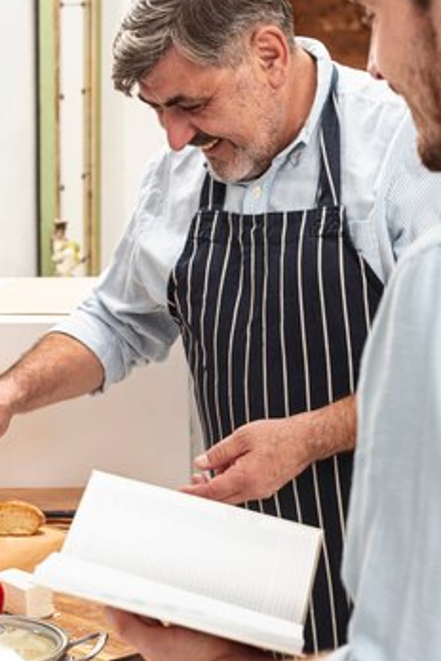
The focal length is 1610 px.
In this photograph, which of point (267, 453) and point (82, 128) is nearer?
point (267, 453)

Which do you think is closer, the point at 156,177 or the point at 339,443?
the point at 339,443

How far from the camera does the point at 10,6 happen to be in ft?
12.0

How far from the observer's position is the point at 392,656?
1006mm

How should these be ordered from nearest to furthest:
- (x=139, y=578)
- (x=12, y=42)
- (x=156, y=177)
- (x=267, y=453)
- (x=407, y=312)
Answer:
(x=407, y=312)
(x=139, y=578)
(x=267, y=453)
(x=156, y=177)
(x=12, y=42)

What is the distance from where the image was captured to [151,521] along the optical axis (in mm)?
1368

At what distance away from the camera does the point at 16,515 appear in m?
2.38

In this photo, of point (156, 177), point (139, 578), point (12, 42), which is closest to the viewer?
point (139, 578)

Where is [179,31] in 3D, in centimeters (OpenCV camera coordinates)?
(-6, -41, 223)

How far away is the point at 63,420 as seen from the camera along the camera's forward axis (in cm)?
274

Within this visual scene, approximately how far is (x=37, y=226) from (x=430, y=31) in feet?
9.84

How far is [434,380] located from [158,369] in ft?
5.83

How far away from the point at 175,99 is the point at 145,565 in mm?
1099

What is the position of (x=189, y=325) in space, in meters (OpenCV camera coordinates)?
(-0.05, -0.01, 2.39)

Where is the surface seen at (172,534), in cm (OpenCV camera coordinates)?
(-4, 17, 135)

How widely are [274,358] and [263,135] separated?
316 millimetres

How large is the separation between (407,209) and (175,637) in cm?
110

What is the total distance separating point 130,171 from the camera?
16.2 ft

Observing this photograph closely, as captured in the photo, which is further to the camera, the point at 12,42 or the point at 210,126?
the point at 12,42

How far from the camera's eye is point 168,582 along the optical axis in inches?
50.5

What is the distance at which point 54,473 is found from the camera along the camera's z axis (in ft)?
9.00

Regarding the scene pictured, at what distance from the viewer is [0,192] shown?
3639mm

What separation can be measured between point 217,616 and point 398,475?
0.23 m
